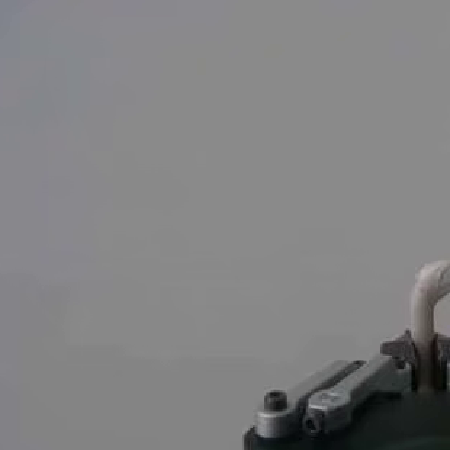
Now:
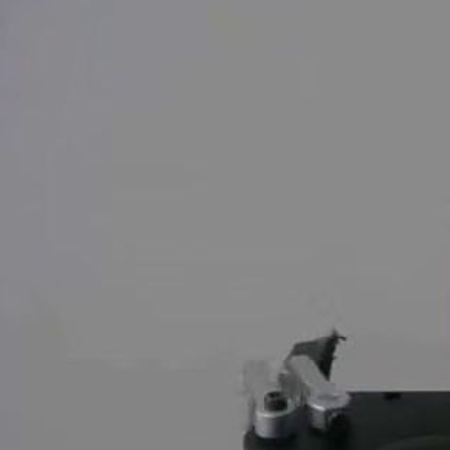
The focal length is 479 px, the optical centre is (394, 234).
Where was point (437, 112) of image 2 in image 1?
[406, 100]
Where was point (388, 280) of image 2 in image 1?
[357, 286]
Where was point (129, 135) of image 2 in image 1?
[61, 132]
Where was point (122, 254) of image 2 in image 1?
[61, 265]
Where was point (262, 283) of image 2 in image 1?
[219, 293]
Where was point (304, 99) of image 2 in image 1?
[258, 88]
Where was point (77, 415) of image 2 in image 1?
[20, 443]
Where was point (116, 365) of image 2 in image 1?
[62, 386]
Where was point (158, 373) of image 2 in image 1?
[109, 394]
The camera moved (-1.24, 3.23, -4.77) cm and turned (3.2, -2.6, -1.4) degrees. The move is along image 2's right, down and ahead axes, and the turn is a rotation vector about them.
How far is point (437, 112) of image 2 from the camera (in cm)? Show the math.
Match in image 1: (406, 100)
Lens distortion: small
Corrected for the turn = (406, 100) rotated by (-3.2, 2.6, 1.4) degrees = (430, 129)
Disparity in y = 129 - 112 = 17 px
Pixels from centre = 129 - 234 = -105 px
Depth = (focal length * move down - pixels from centre * move ahead) / disparity = (479 * 3.23 - (-105) * (-4.77)) / 17 = (1547.17 - 500.85) / 17 = 1046.32 / 17 = 61.5 cm
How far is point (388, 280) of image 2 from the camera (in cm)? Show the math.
Match in image 1: (357, 286)
Lens distortion: small
Corrected for the turn = (357, 286) rotated by (-3.2, 2.6, 1.4) degrees = (377, 312)
Disparity in y = 312 - 280 = 32 px
Pixels from centre = 312 - 234 = 78 px
Depth = (focal length * move down - pixels from centre * move ahead) / disparity = (479 * 3.23 - 78 * (-4.77)) / 32 = (1547.17 - (-372.06)) / 32 = 1919.23 / 32 = 60.0 cm
